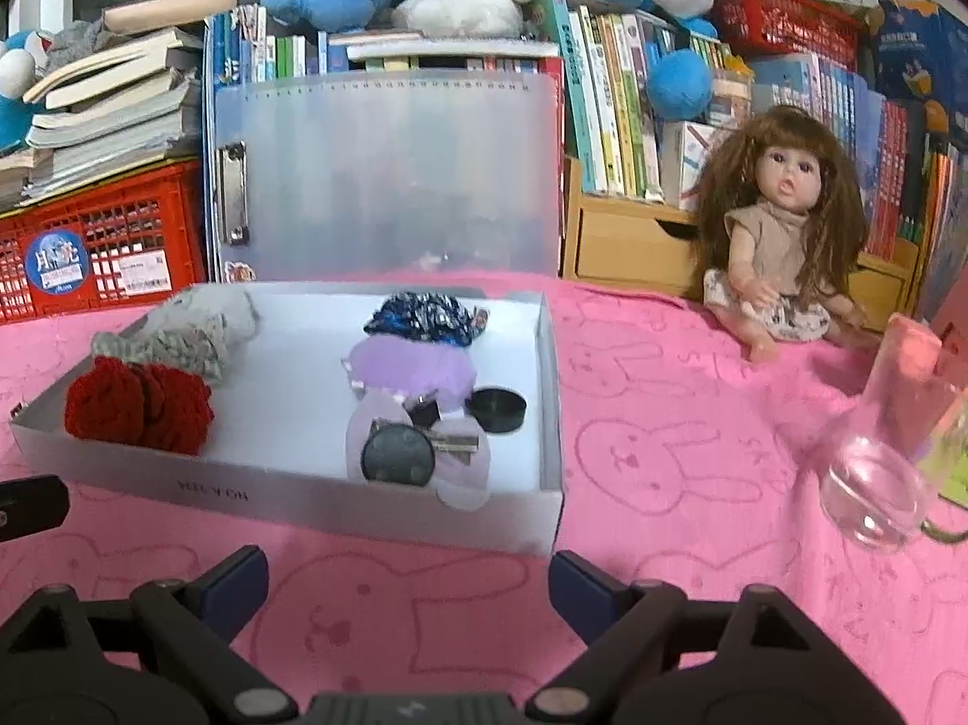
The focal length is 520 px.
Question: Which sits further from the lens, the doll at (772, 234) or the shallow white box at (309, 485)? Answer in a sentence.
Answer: Between the shallow white box at (309, 485) and the doll at (772, 234), the object deeper in the scene is the doll.

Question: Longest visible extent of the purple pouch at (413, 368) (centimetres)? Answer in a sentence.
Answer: The length of the purple pouch at (413, 368) is about 7.2 cm.

